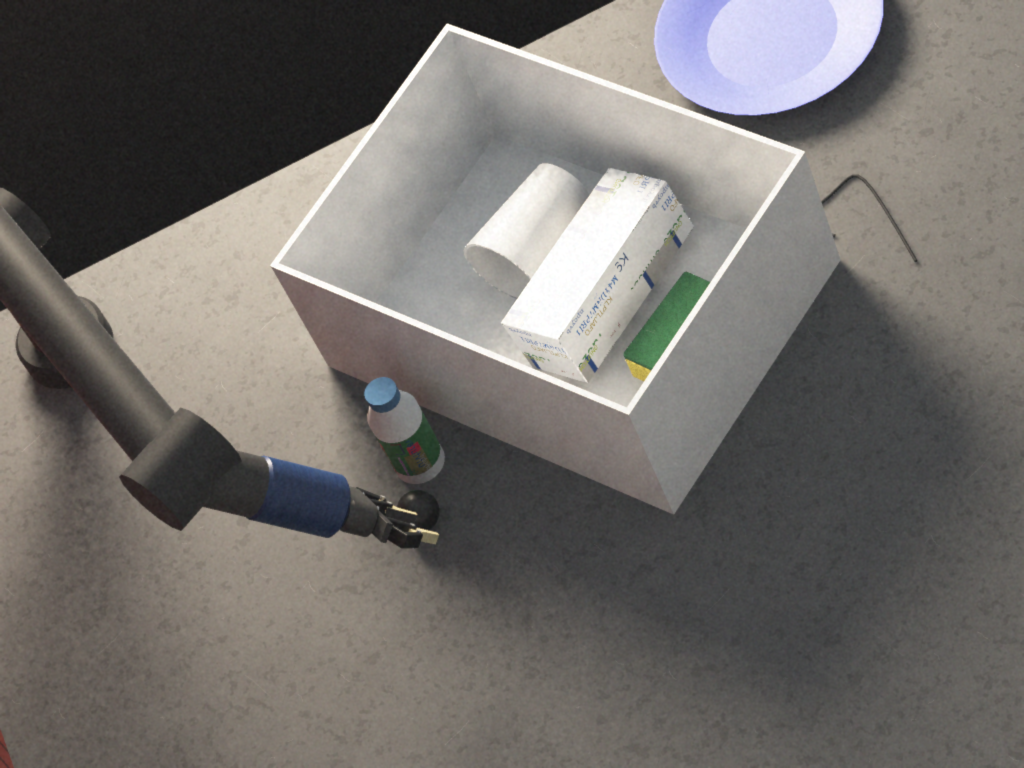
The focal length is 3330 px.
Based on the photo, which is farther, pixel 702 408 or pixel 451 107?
pixel 451 107

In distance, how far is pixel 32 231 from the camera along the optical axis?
311.0cm

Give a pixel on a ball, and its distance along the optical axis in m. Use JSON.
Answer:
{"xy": [421, 508], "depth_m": 3.021}

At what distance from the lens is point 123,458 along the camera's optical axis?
3191mm

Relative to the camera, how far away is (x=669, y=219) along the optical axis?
3.105 m

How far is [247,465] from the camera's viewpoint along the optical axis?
2.797 meters

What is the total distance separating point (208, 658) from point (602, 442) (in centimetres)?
42.0

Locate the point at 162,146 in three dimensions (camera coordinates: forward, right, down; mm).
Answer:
(3773, -396, -269)

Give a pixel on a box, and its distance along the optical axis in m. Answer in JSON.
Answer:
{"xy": [598, 274], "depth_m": 3.052}

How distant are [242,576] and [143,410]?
329 millimetres

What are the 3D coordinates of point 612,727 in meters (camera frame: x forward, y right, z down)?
(2.887, 0.087, 0.298)

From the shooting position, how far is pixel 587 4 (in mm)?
3864

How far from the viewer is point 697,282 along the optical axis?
120.85 inches

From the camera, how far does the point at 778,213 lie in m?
2.953

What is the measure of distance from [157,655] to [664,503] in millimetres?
490

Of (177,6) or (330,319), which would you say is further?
(177,6)

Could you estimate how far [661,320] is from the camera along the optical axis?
3.057 metres

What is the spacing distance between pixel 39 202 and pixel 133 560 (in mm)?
763

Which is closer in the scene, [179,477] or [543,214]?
[179,477]
